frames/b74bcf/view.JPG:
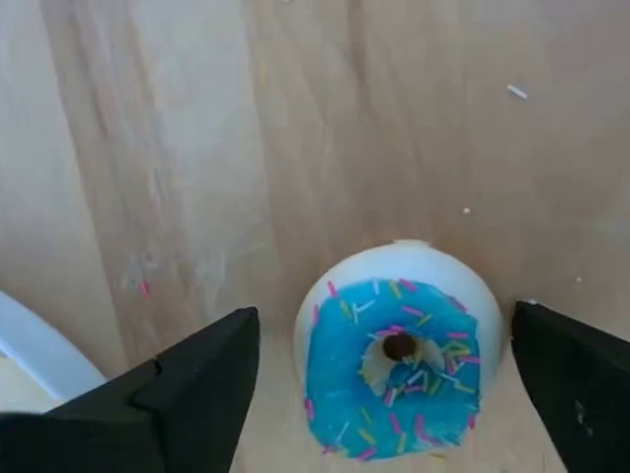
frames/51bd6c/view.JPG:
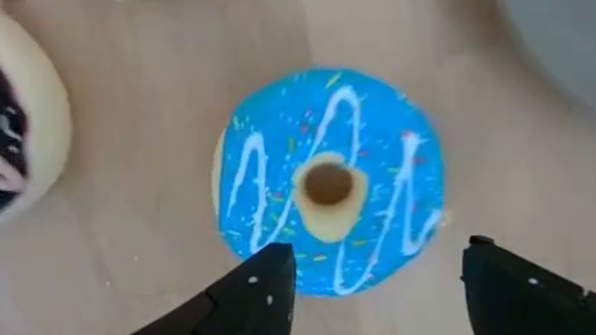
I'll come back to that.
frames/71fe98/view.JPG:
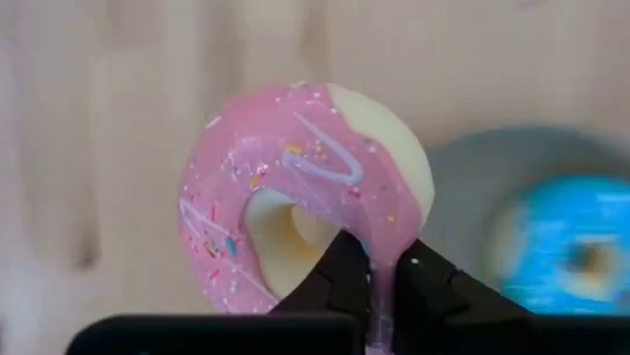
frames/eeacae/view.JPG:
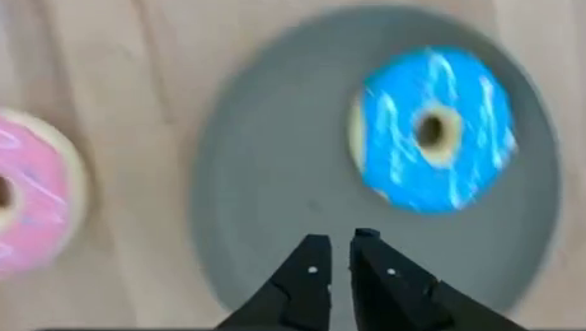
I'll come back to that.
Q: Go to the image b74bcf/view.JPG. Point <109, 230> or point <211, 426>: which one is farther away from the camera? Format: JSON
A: {"answer": "point <109, 230>"}
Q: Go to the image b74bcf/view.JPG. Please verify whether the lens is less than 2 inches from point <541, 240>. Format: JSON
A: {"answer": false}
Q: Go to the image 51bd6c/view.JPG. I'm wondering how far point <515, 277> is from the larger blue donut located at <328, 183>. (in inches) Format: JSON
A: {"answer_in": 3.6}
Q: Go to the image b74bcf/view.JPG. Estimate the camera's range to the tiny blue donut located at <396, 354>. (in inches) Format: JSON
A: {"answer_in": 3.6}
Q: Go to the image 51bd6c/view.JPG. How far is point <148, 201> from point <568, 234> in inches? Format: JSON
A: {"answer_in": 7.3}
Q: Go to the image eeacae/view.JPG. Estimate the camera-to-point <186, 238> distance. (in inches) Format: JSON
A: {"answer_in": 9.4}
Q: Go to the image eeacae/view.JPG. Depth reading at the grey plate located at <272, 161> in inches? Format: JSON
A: {"answer_in": 9.1}
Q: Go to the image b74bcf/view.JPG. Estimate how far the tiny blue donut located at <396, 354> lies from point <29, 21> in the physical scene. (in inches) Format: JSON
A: {"answer_in": 4.3}
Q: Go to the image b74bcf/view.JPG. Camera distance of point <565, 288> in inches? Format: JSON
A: {"answer_in": 3.8}
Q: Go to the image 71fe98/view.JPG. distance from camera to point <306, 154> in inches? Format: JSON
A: {"answer_in": 3.7}
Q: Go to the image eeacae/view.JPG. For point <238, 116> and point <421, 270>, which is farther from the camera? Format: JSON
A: {"answer": "point <238, 116>"}
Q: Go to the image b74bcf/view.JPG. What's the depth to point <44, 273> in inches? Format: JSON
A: {"answer_in": 4.4}
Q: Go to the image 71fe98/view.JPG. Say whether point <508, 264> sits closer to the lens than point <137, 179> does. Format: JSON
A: {"answer": true}
